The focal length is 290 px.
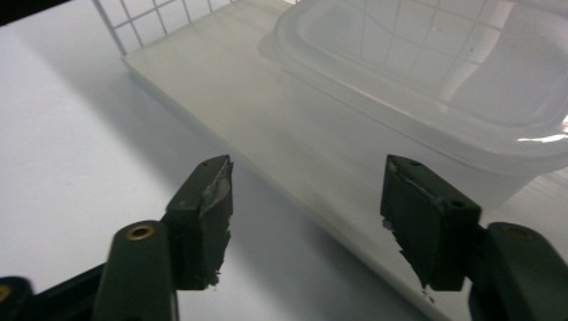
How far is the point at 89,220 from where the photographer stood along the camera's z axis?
167 mm

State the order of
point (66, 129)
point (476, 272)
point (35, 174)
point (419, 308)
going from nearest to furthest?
point (476, 272), point (419, 308), point (35, 174), point (66, 129)

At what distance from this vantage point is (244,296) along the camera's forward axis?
140 mm

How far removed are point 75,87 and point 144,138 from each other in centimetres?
9.3

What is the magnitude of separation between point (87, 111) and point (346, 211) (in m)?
0.205

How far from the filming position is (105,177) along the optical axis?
0.604 feet

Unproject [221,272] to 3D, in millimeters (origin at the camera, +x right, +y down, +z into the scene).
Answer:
(-31, 57, 147)

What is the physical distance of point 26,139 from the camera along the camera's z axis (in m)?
0.205

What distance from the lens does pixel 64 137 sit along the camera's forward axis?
0.674 ft

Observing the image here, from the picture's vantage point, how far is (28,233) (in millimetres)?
163

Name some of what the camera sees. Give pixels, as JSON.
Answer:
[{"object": "container", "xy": [428, 86]}]

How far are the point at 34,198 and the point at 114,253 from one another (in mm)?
163

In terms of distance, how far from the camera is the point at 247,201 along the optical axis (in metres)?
0.170

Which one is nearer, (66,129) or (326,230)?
(326,230)

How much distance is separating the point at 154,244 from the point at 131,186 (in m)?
0.132

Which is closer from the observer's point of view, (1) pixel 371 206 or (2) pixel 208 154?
(1) pixel 371 206

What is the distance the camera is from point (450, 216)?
67 millimetres

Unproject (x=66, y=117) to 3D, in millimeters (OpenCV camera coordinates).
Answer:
(-163, -33, 217)
